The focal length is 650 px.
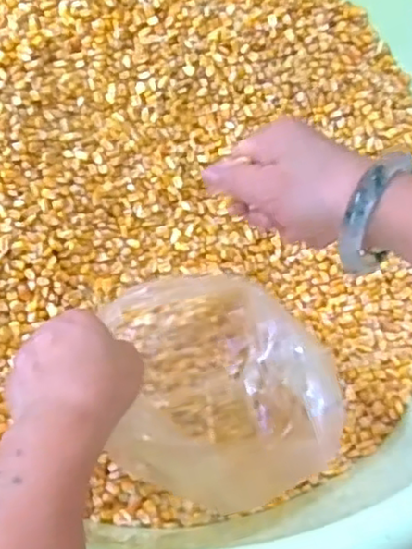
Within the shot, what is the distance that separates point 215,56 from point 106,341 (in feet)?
0.991

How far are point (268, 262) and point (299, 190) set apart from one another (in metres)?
0.232

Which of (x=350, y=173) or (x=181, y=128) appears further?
(x=181, y=128)

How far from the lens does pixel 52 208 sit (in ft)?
1.667

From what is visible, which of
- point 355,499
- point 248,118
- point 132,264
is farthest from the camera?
point 248,118

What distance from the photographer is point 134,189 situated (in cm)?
54.5

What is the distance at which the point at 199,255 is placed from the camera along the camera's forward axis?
0.559 m

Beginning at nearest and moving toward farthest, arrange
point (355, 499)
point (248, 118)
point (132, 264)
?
point (355, 499), point (132, 264), point (248, 118)

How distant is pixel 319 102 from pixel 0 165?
289 mm

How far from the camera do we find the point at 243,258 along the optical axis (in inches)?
22.67

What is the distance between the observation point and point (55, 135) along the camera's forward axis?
20.50 inches

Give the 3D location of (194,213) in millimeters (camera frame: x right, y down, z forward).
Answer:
(-11, -52, 567)

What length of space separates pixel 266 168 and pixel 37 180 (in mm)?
216

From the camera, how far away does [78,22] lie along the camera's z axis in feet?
1.782

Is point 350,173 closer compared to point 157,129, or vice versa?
point 350,173

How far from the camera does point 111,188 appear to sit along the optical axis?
1.755 feet

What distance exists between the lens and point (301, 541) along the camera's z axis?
0.336 meters

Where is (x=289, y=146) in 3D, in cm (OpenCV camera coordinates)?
(4.6, -7.3, 37.6)

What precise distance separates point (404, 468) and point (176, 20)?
1.339 ft

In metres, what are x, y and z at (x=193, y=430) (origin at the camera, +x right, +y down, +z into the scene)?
(-0.011, 0.120, 0.495)

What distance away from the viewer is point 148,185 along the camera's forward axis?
55.0cm

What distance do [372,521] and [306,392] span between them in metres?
0.129

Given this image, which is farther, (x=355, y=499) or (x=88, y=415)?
(x=355, y=499)
